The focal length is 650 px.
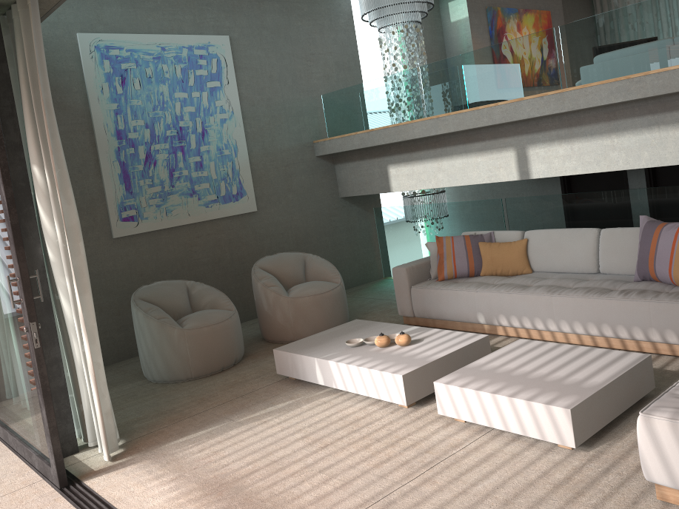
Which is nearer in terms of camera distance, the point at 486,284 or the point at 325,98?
the point at 486,284

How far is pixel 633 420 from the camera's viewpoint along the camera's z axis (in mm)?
3605

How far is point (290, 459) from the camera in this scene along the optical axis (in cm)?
381

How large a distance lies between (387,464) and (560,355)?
1309 mm

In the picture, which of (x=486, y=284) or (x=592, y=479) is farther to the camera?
(x=486, y=284)

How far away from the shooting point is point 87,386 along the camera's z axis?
4261mm

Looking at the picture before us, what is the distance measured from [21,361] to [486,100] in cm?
464

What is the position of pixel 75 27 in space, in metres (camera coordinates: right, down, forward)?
(-2.60, -2.23, 6.32)

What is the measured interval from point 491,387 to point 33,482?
9.24ft

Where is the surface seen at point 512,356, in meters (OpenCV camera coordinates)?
(1.09, 0.64, 4.18)

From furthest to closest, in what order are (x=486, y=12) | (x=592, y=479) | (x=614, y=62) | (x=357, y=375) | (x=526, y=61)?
1. (x=486, y=12)
2. (x=526, y=61)
3. (x=614, y=62)
4. (x=357, y=375)
5. (x=592, y=479)

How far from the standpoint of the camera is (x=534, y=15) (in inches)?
412

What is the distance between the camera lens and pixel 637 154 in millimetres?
5454

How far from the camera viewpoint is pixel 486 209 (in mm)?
7389

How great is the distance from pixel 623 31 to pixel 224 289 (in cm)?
479

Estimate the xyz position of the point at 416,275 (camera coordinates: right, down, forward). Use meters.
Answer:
(0.73, 0.20, 6.21)

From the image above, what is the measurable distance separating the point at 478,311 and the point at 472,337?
2.85 feet

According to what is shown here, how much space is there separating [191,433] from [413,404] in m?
1.48

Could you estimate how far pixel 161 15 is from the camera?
690 cm

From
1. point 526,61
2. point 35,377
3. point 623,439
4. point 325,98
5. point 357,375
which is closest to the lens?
point 623,439

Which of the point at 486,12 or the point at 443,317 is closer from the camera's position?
the point at 443,317

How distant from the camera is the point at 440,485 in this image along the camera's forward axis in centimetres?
326

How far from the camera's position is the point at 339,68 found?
8.50 meters
